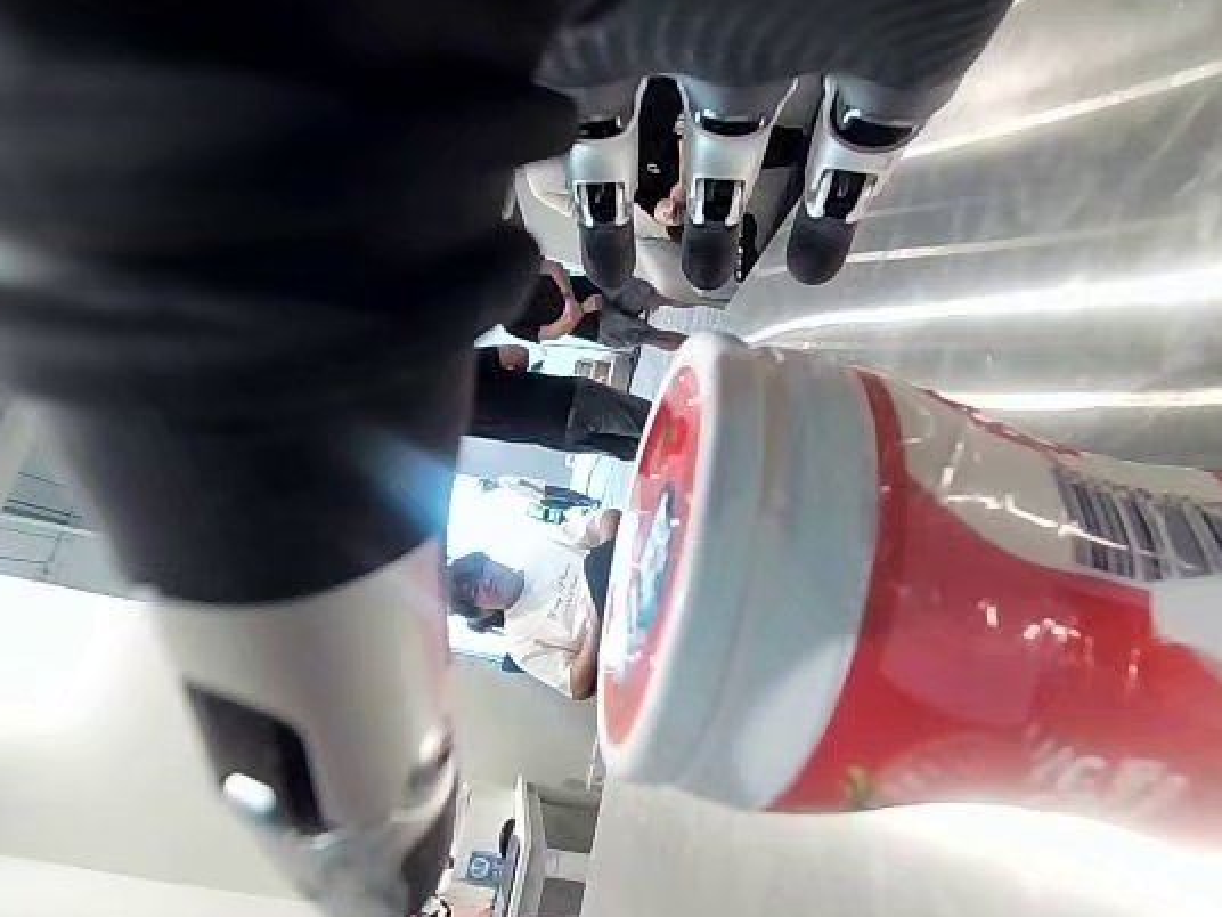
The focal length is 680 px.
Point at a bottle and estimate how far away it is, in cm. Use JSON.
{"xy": [885, 596], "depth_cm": 7.0}
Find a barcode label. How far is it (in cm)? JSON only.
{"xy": [1220, 548], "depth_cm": 8.0}
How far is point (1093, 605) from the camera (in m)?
0.074
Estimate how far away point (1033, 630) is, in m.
0.072
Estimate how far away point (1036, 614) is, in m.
0.072
